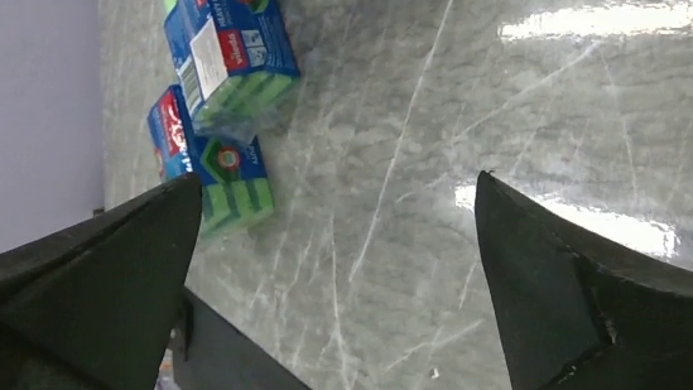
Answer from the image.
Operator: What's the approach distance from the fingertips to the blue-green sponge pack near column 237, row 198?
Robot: 125 millimetres.
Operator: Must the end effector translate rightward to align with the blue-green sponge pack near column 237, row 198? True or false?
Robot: false
